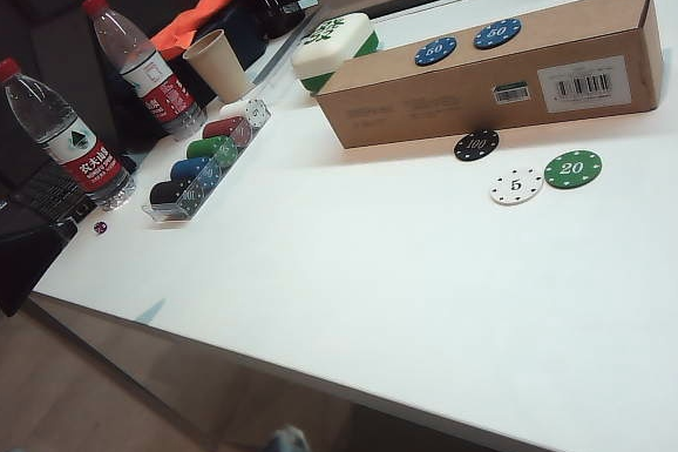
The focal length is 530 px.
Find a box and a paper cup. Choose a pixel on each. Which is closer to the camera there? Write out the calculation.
Box: pixel (495, 68), depth: about 42.5 cm
Paper cup: pixel (218, 65), depth: about 81.9 cm
Comparison: 42.5 < 81.9
Closer: box
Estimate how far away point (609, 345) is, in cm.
28.4
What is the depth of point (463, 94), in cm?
45.5
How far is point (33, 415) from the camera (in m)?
1.670
